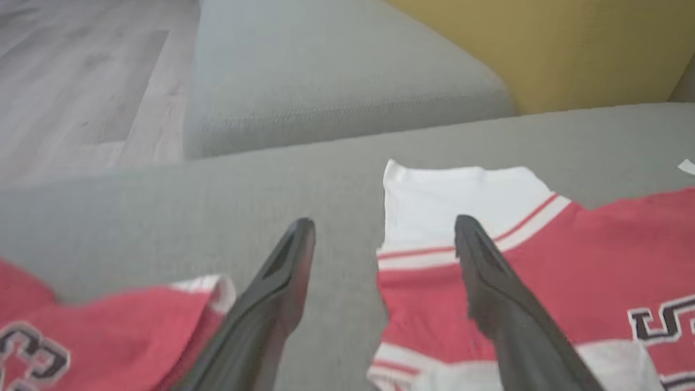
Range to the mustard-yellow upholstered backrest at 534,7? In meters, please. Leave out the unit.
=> 0.588
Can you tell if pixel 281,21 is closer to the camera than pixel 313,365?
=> Nope
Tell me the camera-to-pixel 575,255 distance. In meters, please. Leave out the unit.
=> 0.232
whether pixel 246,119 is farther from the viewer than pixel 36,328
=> Yep
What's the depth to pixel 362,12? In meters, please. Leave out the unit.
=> 0.894
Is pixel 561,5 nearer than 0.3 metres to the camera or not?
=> Nope
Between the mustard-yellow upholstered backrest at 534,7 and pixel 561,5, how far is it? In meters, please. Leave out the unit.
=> 0.058
